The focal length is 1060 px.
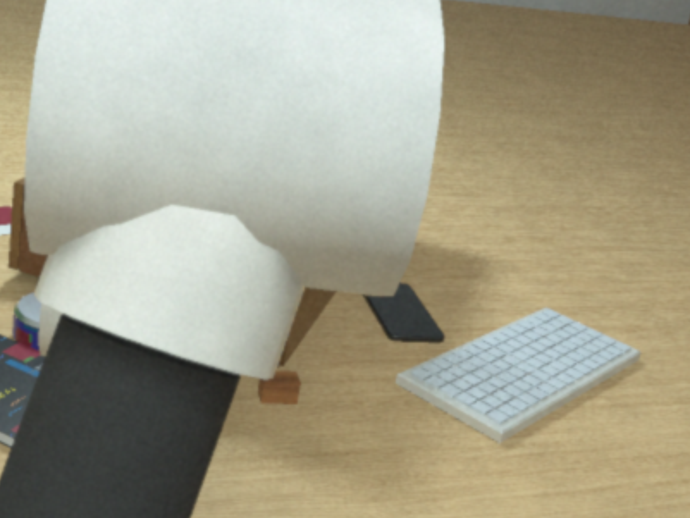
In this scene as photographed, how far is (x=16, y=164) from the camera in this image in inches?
59.29

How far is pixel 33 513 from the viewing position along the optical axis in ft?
0.95

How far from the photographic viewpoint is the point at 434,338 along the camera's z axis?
1.21m

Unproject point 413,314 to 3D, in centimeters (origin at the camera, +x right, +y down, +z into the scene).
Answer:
(8.1, 6.4, 125.4)

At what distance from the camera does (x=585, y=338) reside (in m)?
1.25

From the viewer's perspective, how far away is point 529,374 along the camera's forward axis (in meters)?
1.15

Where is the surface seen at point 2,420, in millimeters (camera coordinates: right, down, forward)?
(-293, 138, 908)

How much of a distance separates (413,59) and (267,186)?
52mm

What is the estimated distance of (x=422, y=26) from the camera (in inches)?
11.37

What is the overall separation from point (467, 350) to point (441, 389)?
102 millimetres

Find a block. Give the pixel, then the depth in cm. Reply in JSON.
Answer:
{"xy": [279, 388], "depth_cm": 102.7}

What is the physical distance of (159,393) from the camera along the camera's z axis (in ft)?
0.95

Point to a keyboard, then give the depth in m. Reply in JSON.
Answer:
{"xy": [518, 372], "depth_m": 1.144}

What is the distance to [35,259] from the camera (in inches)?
45.49

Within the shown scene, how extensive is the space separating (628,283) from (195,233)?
4.191ft
